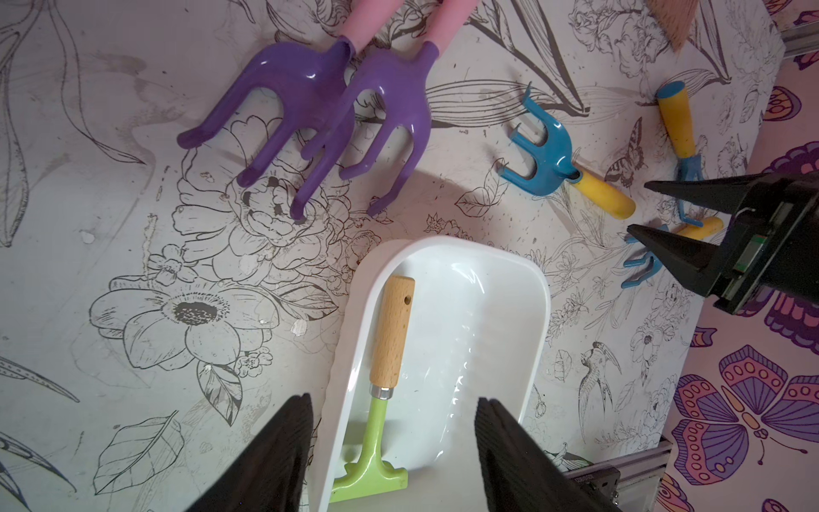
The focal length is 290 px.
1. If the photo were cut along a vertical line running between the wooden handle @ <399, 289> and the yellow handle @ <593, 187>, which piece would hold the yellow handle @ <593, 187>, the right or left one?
right
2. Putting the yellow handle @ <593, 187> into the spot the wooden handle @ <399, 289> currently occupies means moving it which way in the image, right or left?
left
